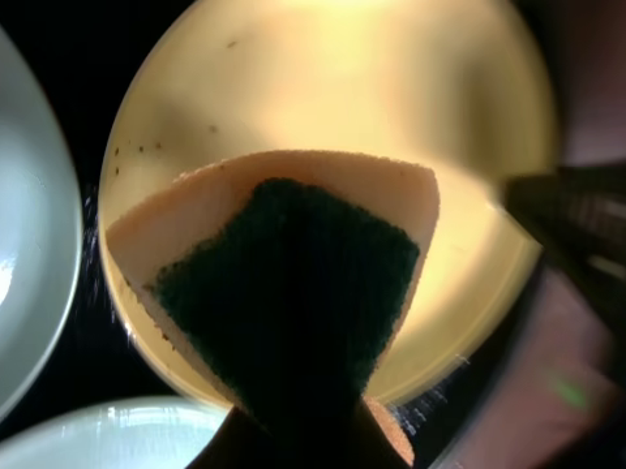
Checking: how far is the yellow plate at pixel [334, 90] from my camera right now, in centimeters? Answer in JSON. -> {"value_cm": 16.6}
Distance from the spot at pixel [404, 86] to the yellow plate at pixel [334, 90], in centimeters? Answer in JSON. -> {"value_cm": 3.2}
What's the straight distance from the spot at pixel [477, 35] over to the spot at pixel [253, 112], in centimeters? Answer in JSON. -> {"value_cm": 10.2}
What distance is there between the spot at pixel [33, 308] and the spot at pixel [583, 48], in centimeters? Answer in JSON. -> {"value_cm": 26.5}
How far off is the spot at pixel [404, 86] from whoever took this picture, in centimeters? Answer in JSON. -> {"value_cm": 17.6}
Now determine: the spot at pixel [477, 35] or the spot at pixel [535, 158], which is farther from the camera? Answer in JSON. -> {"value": "spot at pixel [535, 158]"}
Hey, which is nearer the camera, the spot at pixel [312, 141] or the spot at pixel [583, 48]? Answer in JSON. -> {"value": "spot at pixel [312, 141]"}
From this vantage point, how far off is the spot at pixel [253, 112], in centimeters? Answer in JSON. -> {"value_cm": 15.7}
